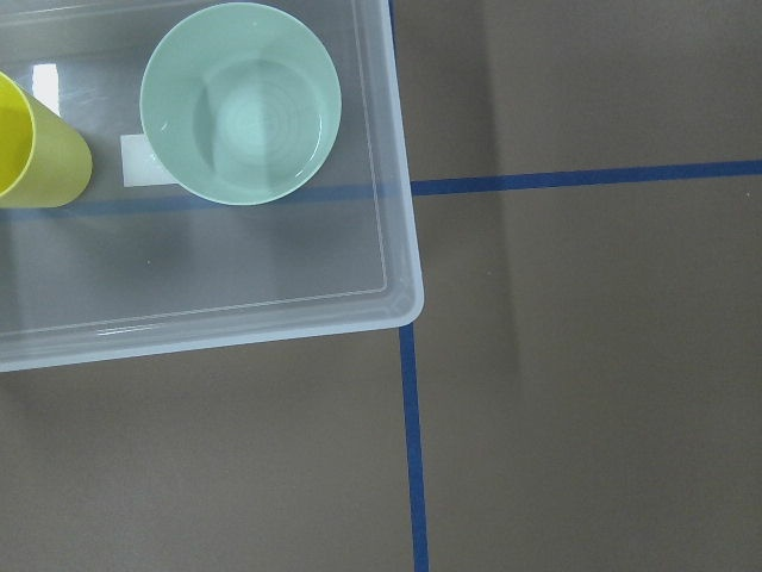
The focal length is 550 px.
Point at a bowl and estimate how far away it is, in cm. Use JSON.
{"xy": [239, 104], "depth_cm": 37.3}
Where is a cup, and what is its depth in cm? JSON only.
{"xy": [43, 156], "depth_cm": 30.7}
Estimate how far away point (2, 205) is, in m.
0.312
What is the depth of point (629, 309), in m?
0.380
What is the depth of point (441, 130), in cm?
37.7
